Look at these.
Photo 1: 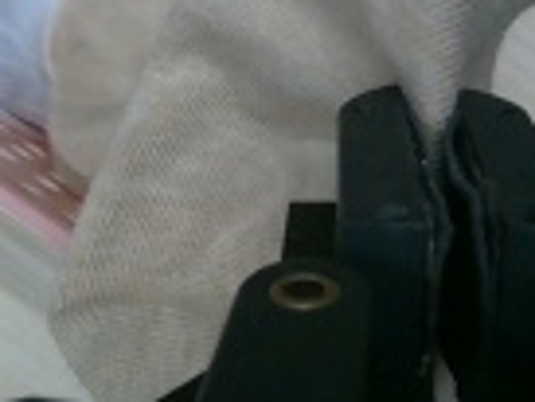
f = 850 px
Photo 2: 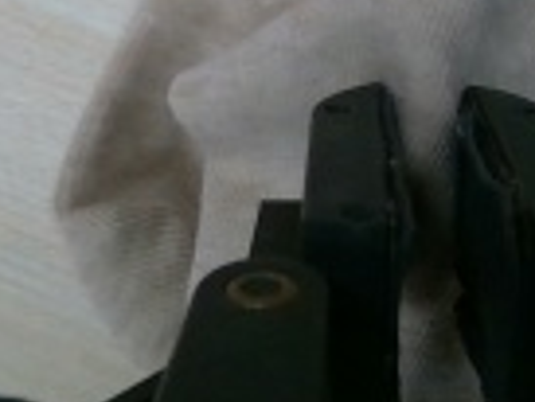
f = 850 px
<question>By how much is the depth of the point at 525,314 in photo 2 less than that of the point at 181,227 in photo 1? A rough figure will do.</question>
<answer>6 centimeters</answer>
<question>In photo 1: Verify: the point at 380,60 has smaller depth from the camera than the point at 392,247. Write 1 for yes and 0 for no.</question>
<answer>0</answer>
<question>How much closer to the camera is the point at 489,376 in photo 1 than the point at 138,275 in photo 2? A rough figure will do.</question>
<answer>6 centimeters</answer>
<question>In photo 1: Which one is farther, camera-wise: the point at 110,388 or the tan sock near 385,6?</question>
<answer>the point at 110,388</answer>
